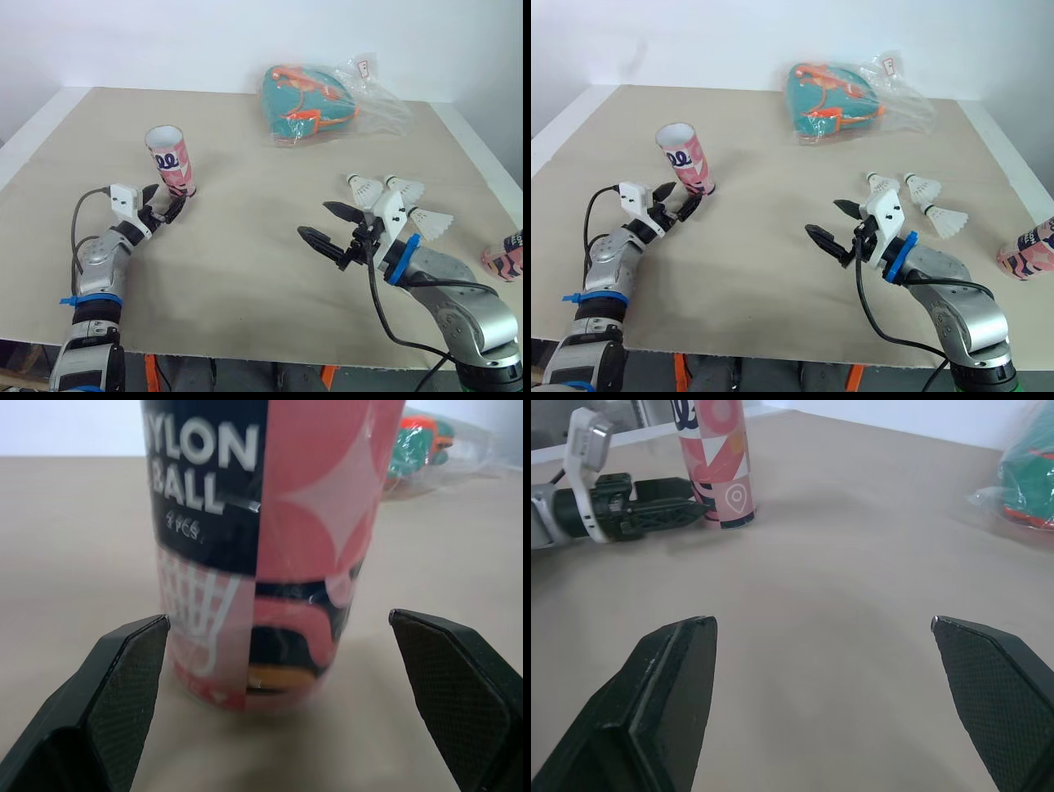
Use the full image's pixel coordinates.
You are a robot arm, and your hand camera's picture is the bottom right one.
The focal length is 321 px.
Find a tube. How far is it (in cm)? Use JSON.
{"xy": [716, 460], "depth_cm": 30.4}
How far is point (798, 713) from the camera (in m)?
0.168
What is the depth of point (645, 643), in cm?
7.0
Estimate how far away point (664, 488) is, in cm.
34.7
